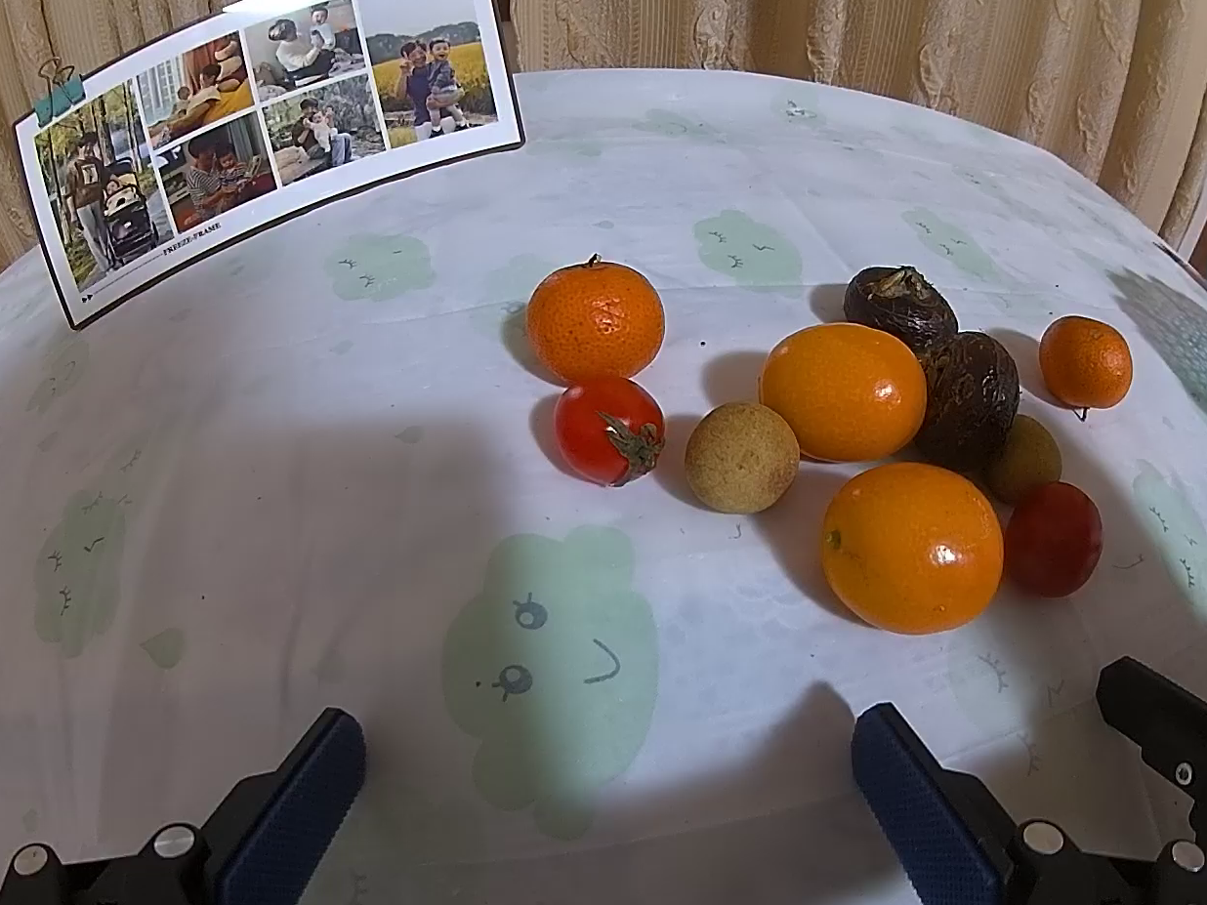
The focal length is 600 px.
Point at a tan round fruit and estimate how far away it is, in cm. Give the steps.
Pixel: (741, 454)
Opposite edges: (685, 457), (799, 457)
Span in pixels = 799 - 685 = 114 px
Real span ≈ 2.7 cm
Distance = focal length · real span / span in pixels = 600 · 2.7 / 114 = 14.2 cm
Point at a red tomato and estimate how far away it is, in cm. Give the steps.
Pixel: (605, 423)
Opposite edges: (559, 447), (662, 416)
Span in pixels = √((662 - 559)² + (447 - 416)²) = 108 px
Real span ≈ 2.5 cm
Distance = focal length · real span / span in pixels = 600 · 2.5 / 108 = 13.9 cm
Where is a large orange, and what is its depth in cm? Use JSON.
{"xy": [909, 537], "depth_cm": 10.7}
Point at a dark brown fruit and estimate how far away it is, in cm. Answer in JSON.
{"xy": [894, 300], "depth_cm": 17.3}
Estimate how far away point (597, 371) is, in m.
0.161
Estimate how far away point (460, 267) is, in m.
0.217
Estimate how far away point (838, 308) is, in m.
0.201
